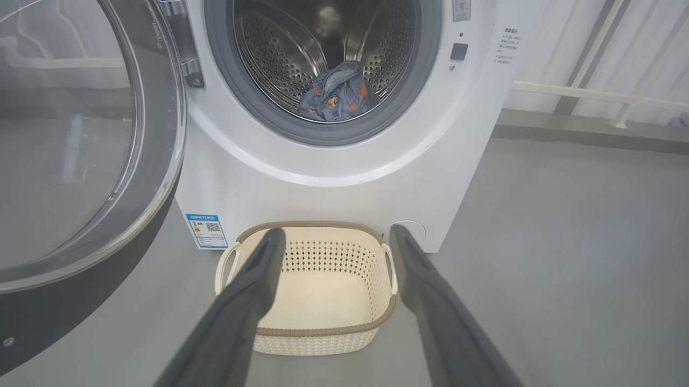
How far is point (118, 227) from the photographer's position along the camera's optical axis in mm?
230

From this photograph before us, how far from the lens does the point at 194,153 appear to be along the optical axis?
44.8cm

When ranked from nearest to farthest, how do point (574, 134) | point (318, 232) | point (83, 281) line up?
1. point (83, 281)
2. point (318, 232)
3. point (574, 134)

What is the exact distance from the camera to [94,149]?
0.247 metres

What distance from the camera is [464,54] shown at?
381 mm

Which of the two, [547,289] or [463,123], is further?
[547,289]

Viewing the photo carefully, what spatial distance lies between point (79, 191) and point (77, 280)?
0.094 meters

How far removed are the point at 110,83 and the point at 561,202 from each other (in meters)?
1.157

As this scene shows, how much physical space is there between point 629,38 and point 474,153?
126.3cm

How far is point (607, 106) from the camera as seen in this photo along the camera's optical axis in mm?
1241

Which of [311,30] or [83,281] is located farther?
[311,30]

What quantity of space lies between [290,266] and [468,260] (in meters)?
0.431

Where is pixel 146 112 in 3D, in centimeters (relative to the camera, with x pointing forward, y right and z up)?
(28.7, -22.0, 8.4)

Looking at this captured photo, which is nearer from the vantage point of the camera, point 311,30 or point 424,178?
point 424,178

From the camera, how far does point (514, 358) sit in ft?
1.521

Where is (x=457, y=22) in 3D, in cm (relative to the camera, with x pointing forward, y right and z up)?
(35.5, 15.7, 22.7)

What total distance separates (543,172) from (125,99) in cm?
127.2

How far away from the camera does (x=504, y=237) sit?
0.722 metres

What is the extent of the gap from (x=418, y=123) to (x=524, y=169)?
831mm

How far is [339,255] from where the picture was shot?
57.3 centimetres

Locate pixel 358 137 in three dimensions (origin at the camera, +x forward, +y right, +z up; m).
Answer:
(0.463, 0.026, 0.087)

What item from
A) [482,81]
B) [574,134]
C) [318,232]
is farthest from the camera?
[574,134]

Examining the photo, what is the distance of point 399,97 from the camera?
0.420 m
